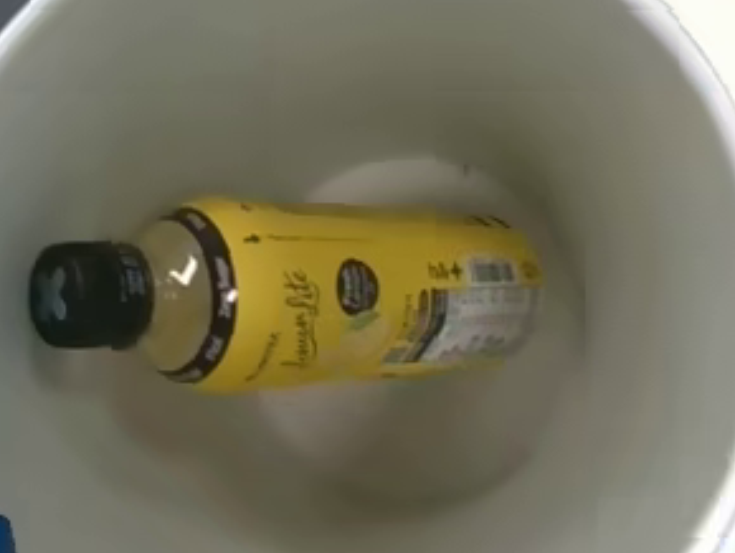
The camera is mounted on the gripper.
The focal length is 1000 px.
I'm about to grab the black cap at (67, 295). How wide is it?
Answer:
0.033 m
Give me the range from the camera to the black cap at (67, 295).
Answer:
0.263 m
